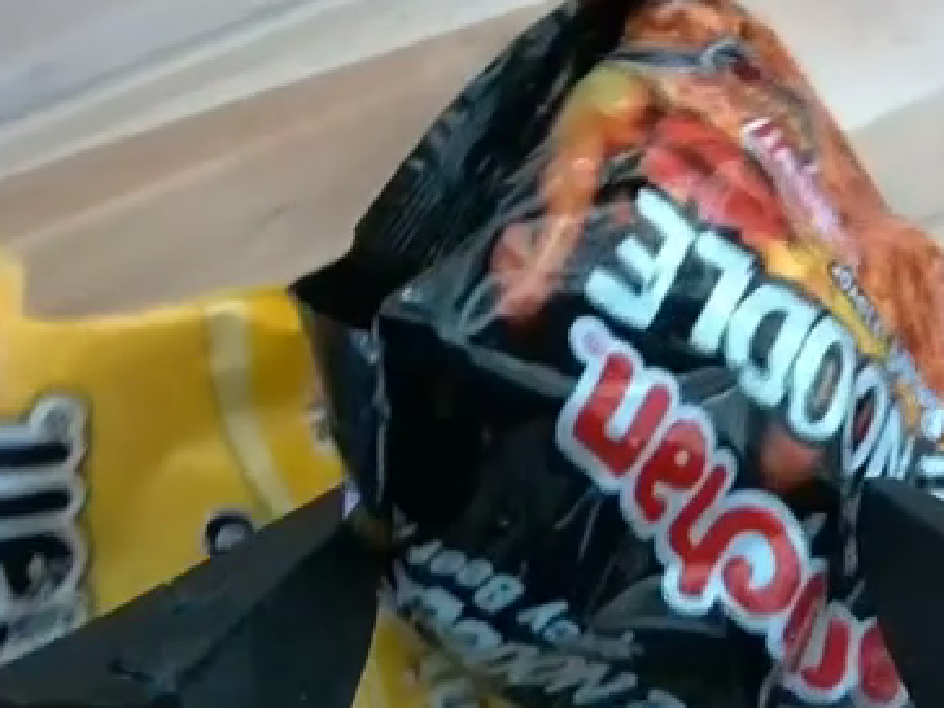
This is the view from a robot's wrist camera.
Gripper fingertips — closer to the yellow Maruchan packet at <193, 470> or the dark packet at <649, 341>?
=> dark packet
